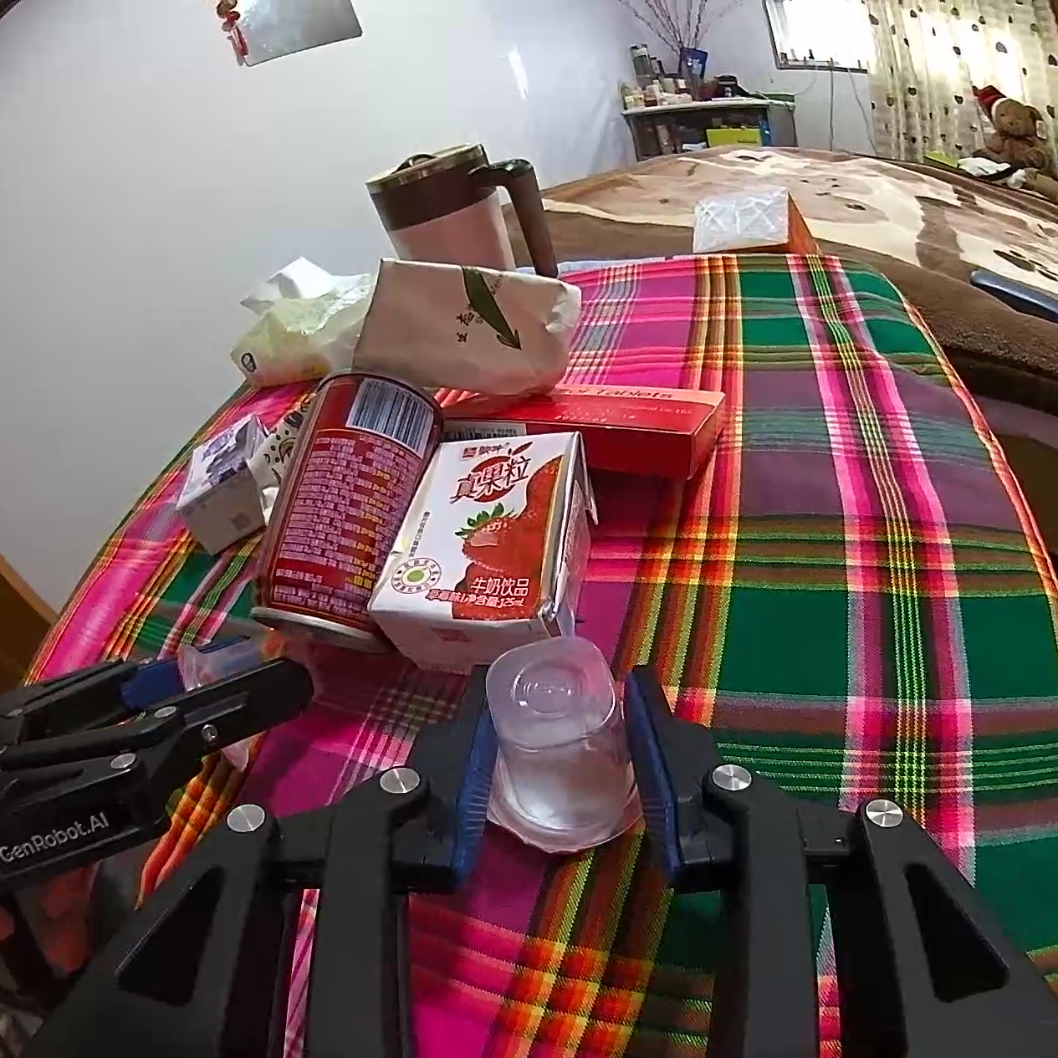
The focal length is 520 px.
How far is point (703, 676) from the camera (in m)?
0.134
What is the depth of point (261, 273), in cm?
99.5
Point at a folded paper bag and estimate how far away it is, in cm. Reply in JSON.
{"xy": [467, 330], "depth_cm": 16.4}
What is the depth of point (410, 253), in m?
0.301
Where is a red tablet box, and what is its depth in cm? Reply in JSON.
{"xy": [635, 426], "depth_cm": 15.9}
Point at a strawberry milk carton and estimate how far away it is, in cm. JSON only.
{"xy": [484, 552], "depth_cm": 14.1}
